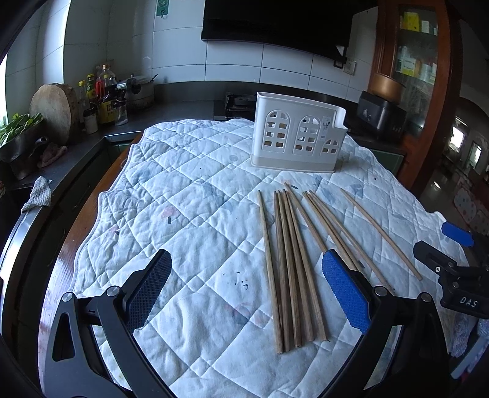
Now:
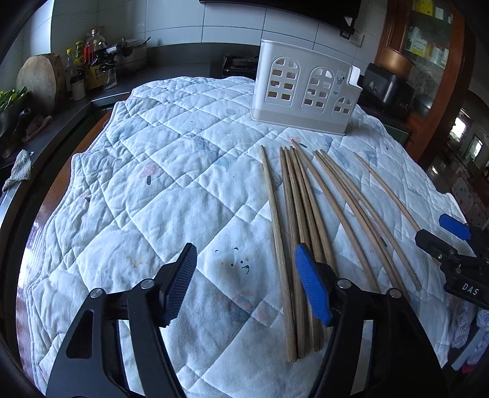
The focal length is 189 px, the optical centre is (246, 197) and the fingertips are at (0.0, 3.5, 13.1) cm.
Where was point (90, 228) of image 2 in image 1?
[121, 256]
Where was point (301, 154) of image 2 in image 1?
[292, 195]
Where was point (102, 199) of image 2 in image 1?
[130, 233]
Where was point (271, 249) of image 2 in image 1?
[264, 273]
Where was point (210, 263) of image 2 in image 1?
[219, 283]
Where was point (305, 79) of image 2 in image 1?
[295, 128]
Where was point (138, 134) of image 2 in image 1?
[155, 178]
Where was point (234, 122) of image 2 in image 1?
[236, 169]
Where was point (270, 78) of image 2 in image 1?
[265, 129]
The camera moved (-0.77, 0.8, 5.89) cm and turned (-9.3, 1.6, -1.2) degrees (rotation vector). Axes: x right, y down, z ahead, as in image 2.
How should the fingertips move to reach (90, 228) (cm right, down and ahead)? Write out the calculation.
Match in image 1: (121, 256)
Lens distortion: too large to triangulate
Depth ~ 14.0 cm
Right of the camera ~ -15.9 cm
Down from the camera ~ 3.1 cm
Offset = (right, down, depth) - fingertips = (-15.9, 3.1, 14.0) - (0.0, 3.5, 13.1) = (-15.9, -0.4, 0.9) cm
Is that point where the fingertips would close? no
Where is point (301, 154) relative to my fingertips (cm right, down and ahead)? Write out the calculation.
Match in image 1: (292, 195)
Lens distortion: too large to triangulate
Depth ~ 25.1 cm
Right of the camera ~ 7.7 cm
Down from the camera ~ -6.1 cm
Offset = (right, down, depth) - fingertips = (7.7, -6.1, 25.1) - (0.0, 3.5, 13.1) = (7.7, -9.6, 12.0) cm
Is that point where the fingertips would close? no
